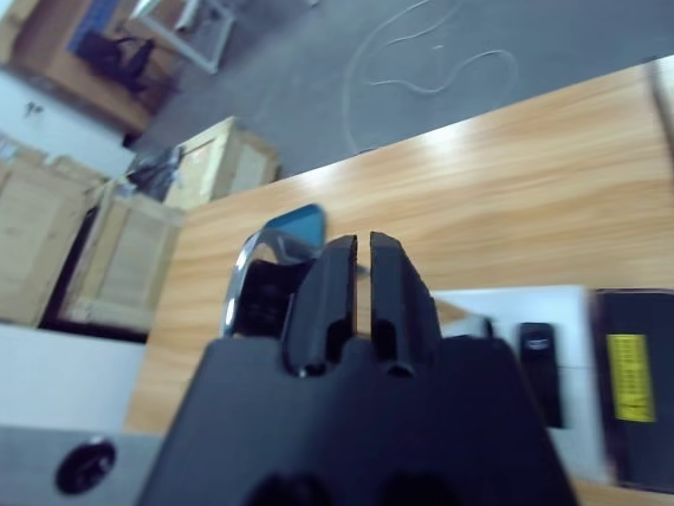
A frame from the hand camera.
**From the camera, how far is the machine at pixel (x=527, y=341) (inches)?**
Approximately 6.6in

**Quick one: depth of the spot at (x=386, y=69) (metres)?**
Approximately 1.874m

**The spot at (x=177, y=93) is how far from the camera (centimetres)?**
Approximately 377.9cm

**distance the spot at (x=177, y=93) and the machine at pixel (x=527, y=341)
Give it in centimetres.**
Approximately 434.9cm

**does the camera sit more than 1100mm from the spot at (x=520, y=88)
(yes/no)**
Yes

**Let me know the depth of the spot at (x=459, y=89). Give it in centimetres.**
Approximately 152.2cm

